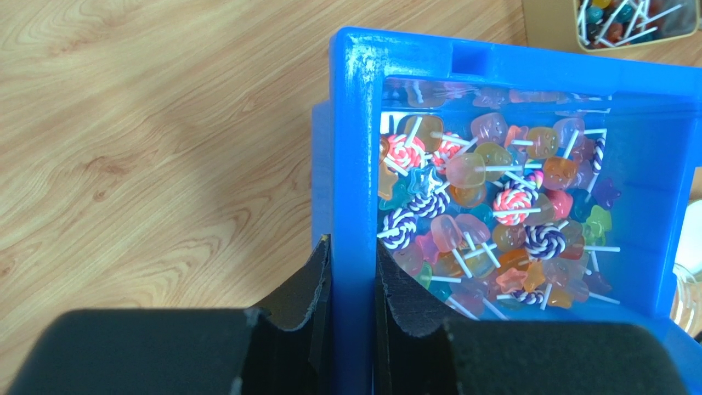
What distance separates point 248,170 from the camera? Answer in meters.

Approximately 0.259 meters.

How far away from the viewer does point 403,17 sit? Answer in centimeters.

Approximately 27.3 centimeters.

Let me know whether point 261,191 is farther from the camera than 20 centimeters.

Yes.

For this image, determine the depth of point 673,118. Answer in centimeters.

Approximately 20.8 centimeters.

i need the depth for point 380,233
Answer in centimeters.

Approximately 20.1 centimeters.

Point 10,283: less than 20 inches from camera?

Yes.

